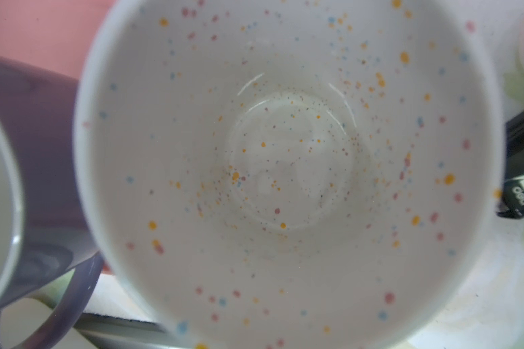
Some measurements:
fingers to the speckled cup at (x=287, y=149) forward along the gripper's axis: 0.062 metres
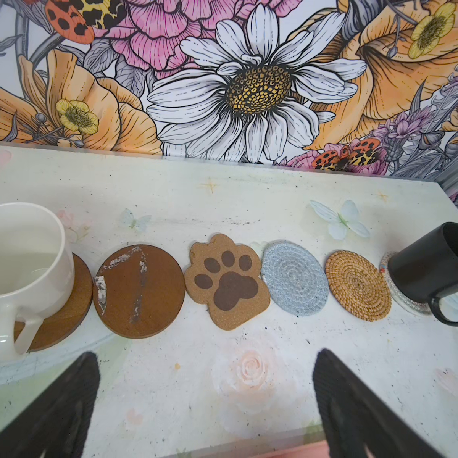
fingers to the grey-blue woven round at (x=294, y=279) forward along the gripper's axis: 0.237 metres
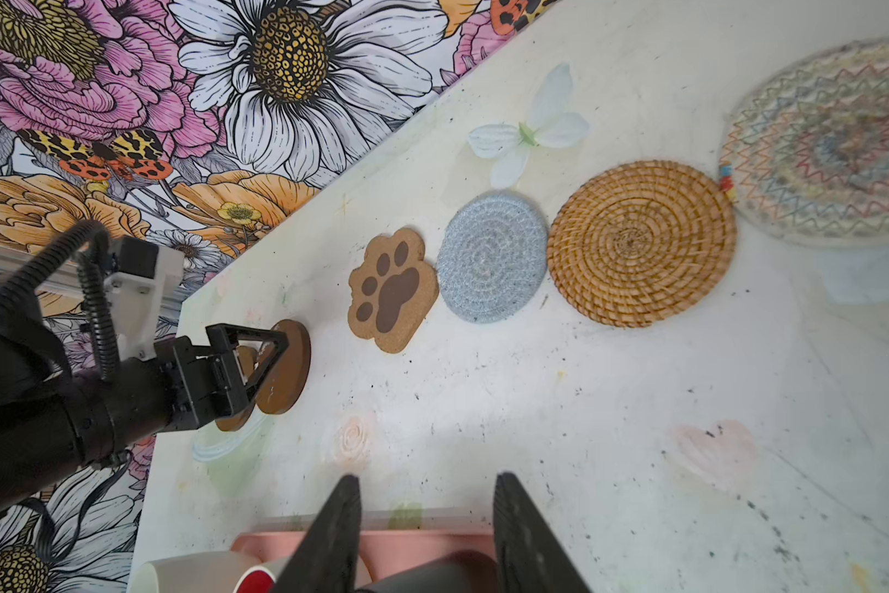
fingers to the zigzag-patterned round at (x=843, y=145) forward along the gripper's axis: 0.135 metres
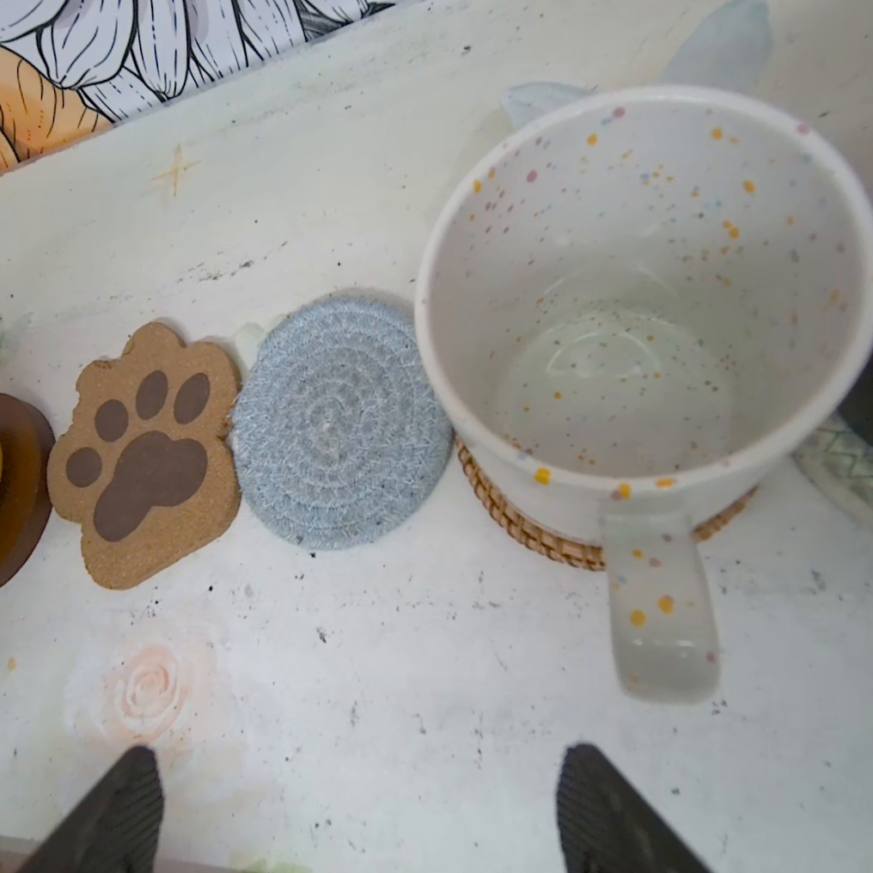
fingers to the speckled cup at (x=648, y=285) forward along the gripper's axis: 0.129 metres
